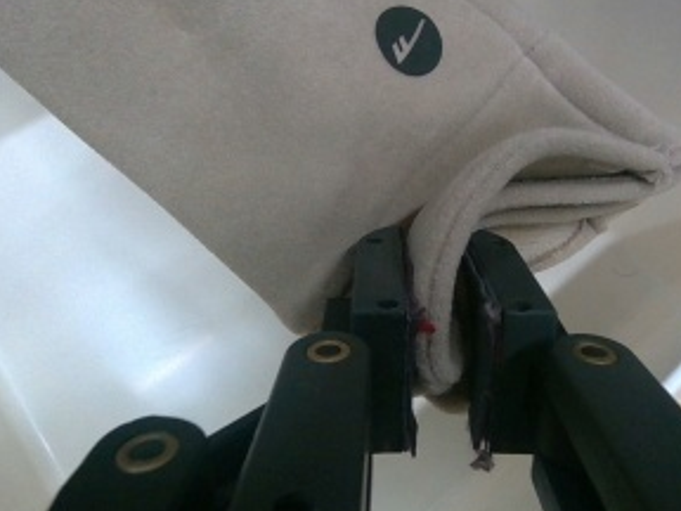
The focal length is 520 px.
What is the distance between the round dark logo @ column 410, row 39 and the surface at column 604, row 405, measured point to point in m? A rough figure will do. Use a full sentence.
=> The segment joining the round dark logo @ column 410, row 39 and the surface at column 604, row 405 has a length of 0.10 meters.
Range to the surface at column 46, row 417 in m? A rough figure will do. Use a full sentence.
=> In this image, the depth of the surface at column 46, row 417 is roughly 0.17 meters.
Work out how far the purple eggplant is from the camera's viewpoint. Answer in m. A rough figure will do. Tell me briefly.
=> No purple eggplant in view, so I can't say.
